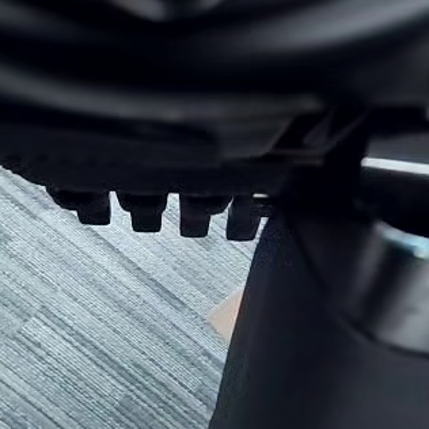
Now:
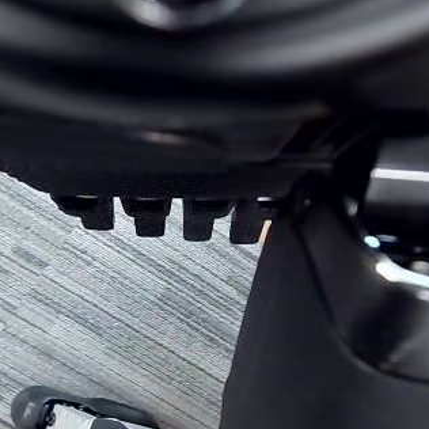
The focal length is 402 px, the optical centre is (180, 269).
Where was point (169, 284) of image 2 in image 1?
[129, 391]
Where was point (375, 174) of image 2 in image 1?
moved
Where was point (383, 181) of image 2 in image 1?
moved
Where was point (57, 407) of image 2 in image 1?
out of view
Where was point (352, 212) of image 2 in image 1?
on the gripper
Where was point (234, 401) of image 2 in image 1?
on the gripper
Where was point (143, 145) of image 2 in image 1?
on the gripper
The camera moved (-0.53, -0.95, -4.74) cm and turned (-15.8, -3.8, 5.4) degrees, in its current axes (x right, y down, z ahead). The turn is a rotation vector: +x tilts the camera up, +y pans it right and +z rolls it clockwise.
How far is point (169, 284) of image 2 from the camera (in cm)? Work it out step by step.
Match in image 1: (129, 391)
Lens distortion: small
Without the rotation = (129, 391) rotated by (15.8, 3.8, -5.4) degrees = (164, 279)
Shift in x = 164 − 169 = -5 px, too small to triangulate
Depth by eye ≈ 58.5 cm
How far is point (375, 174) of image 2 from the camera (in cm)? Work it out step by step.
Match in image 1: it moved, so can't triangulate
Depth by eye ≈ 5.1 cm
